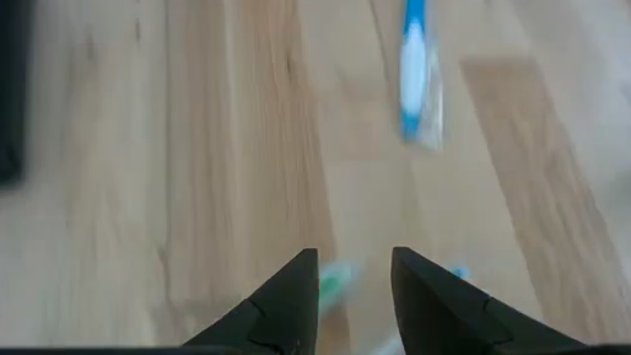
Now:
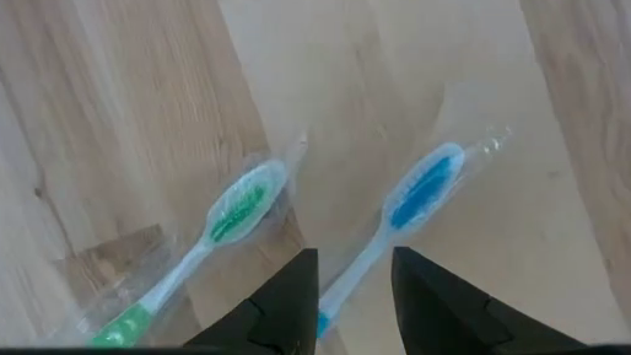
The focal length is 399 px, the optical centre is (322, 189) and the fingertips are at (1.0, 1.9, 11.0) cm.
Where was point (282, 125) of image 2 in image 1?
[351, 247]
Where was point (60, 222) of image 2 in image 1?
[167, 278]
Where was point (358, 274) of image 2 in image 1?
out of view
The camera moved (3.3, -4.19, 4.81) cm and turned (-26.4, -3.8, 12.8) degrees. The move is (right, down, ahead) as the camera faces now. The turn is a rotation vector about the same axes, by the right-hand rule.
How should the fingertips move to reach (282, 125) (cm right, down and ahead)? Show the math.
Same point in image 1: (351, 247)
Lens distortion: small
With the camera's turn undone = (351, 247) rotated by (26.4, 3.8, -12.8) degrees = (371, 48)
Parallax in x = 371 - 282 = 89 px
Pixels from centre = 371 - 322 = 49 px
Depth = (focal length * move right - pixels from centre * move ahead) / parallax = (399 * 3.3 - 49 * 4.81) / 89 = (1316.7 - 235.69) / 89 = 1081.01 / 89 = 12.1 cm
Right of the camera = (x - centre x) * depth / focal length = (282 - 322) * 12.1 / 399 = -1.2 cm
Down from the camera = (y - centre y) * depth / focal length = (125 - 189) * 12.1 / 399 = -1.9 cm
From the fingertips = (right, down, depth) - fingertips = (-1.2, -1.9, 12.1) - (1.0, 1.9, 11.0) = (-2.2, -3.8, 1.1) cm
Between the fingers? no
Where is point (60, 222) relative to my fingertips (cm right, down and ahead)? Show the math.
Same point in image 1: (167, 278)
Lens distortion: small
With the camera's turn undone = (167, 278) rotated by (26.4, 3.8, -12.8) degrees = (201, 121)
Parallax in x = 201 - 60 = 141 px
Pixels from centre = 201 - 322 = -121 px
Depth = (focal length * move right - pixels from centre * move ahead) / parallax = (399 * 3.3 - (-121) * 4.81) / 141 = (1316.7 - (-582.01)) / 141 = 1898.71 / 141 = 13.5 cm
Right of the camera = (x - centre x) * depth / focal length = (60 - 322) * 13.5 / 399 = -8.9 cm
Down from the camera = (y - centre y) * depth / focal length = (222 - 189) * 13.5 / 399 = 1.1 cm
From the fingertips = (right, down, depth) - fingertips = (-8.9, 1.1, 13.5) - (1.0, 1.9, 11.0) = (-9.9, -0.8, 2.5) cm
Between the fingers? no
